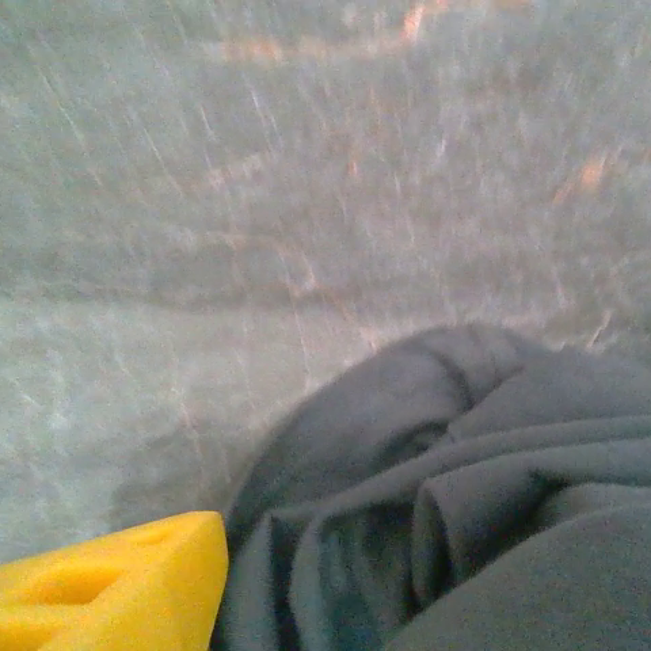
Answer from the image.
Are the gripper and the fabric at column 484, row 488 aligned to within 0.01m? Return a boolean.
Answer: False
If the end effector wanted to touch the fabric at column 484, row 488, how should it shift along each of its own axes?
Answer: 0.022m to the right; 0.024m down; 0.035m forward
